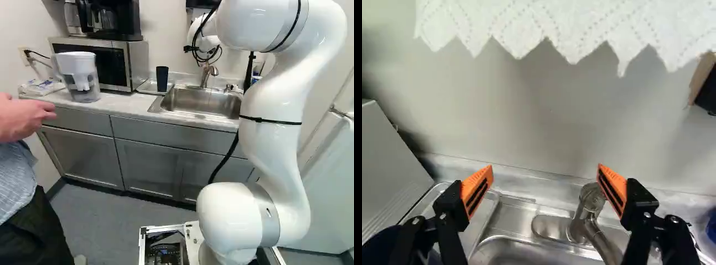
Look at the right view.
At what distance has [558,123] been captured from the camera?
0.300m

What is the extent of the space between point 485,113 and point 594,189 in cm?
29.3

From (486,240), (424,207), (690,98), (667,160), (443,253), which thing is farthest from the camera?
(424,207)

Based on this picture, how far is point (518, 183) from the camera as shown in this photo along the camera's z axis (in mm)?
424

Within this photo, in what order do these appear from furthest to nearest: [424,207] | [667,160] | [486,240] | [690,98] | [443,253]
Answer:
1. [424,207]
2. [486,240]
3. [667,160]
4. [690,98]
5. [443,253]

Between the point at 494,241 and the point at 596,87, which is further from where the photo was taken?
the point at 494,241

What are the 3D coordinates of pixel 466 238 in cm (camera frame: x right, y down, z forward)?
(-20.1, 26.4, 34.1)

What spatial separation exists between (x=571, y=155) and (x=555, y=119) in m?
0.112

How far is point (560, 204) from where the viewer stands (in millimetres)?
421

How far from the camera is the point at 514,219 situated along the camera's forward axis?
0.388 metres

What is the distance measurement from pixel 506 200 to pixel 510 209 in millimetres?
33

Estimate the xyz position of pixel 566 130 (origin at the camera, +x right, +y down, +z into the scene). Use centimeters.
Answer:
(5.2, -1.6, 30.8)

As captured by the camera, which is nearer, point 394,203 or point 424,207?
point 394,203

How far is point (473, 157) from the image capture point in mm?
433

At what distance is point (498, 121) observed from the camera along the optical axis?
1.077 feet

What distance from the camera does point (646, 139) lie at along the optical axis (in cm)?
28.2

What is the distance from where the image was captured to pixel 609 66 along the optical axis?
218 mm

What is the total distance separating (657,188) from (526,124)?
1.309 feet

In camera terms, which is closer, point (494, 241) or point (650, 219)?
point (650, 219)

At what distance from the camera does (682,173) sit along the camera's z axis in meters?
0.316

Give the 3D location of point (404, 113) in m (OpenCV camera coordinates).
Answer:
(-0.406, -0.071, 0.376)

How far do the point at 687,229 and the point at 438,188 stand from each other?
1.924 feet

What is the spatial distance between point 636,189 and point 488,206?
420 mm
